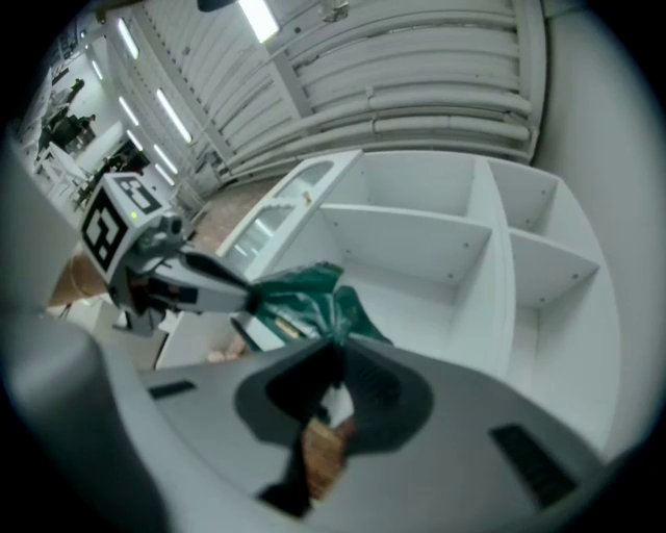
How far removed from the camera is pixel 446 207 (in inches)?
19.67

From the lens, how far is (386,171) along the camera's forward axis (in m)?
0.518

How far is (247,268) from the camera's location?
33.8 centimetres

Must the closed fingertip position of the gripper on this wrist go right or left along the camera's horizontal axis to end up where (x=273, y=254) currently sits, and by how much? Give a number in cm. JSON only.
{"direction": "left", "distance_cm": 12.8}

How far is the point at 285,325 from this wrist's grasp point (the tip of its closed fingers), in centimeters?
5.6

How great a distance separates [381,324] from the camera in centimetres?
41.4

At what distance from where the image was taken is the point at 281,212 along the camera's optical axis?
429 millimetres

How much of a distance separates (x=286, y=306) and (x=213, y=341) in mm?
582

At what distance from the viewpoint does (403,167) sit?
1.554ft

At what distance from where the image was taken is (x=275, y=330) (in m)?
0.145

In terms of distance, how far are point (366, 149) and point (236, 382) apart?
1374 millimetres

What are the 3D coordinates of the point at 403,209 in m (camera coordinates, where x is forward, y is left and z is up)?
(0.292, -0.134, 0.106)

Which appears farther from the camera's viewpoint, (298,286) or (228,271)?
(228,271)

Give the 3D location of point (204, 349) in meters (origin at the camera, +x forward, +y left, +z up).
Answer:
(0.434, 0.486, -0.320)

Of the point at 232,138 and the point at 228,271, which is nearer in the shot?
the point at 228,271

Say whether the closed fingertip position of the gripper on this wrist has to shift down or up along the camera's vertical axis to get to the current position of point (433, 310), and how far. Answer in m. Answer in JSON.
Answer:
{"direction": "down", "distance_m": 0.079}

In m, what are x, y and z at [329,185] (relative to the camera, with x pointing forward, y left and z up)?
(0.412, 0.020, 0.214)

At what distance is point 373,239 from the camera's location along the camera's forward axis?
0.402 metres

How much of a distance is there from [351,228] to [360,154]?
0.322 m

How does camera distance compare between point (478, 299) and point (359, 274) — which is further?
point (359, 274)

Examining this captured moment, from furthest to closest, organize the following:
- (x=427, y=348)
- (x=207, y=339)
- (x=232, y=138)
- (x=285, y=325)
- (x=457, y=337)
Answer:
(x=232, y=138)
(x=207, y=339)
(x=427, y=348)
(x=457, y=337)
(x=285, y=325)

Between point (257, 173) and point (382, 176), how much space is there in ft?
7.286

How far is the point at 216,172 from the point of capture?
7.194 ft

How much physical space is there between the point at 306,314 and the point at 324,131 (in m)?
1.876

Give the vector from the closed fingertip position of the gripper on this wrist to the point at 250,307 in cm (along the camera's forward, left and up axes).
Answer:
(5.5, 9.1, 0.2)

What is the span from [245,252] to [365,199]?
49.0cm

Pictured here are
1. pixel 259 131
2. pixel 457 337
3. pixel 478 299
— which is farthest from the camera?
pixel 259 131
